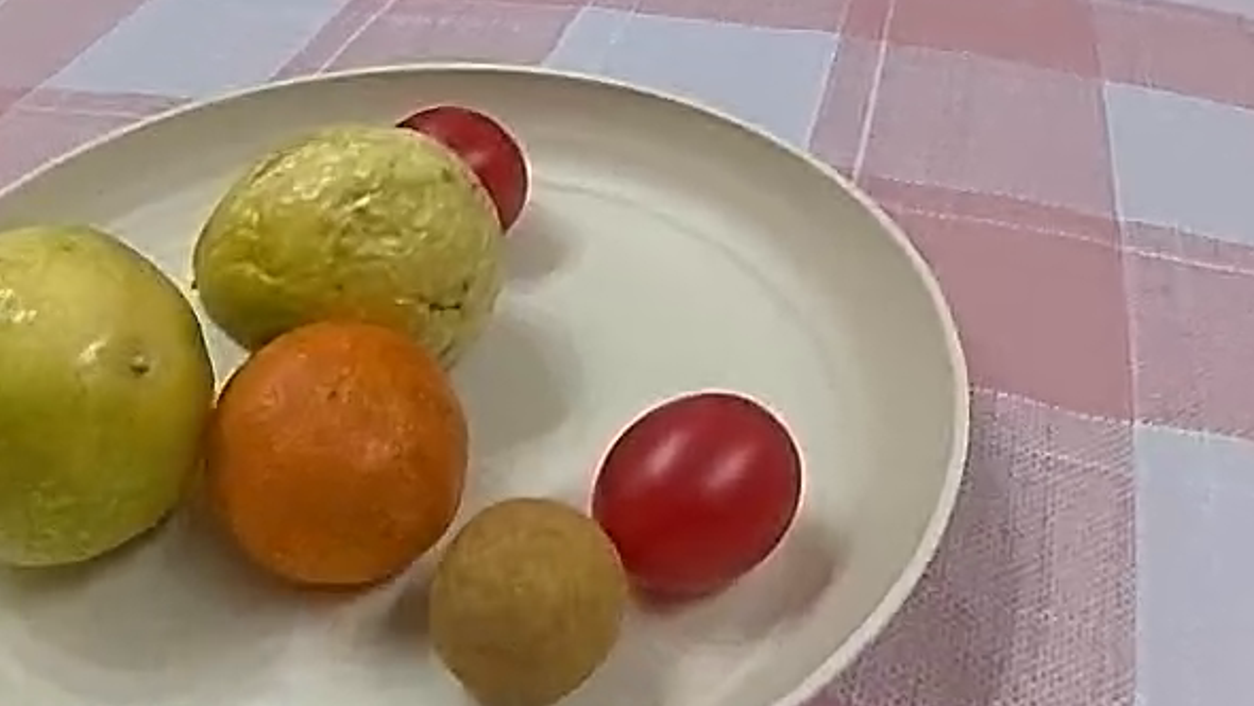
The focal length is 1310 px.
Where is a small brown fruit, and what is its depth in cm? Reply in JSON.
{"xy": [528, 604], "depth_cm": 17.1}
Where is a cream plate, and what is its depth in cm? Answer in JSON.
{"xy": [738, 239], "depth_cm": 25.0}
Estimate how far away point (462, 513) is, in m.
0.21
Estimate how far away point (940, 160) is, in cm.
29.2
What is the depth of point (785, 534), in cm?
19.9
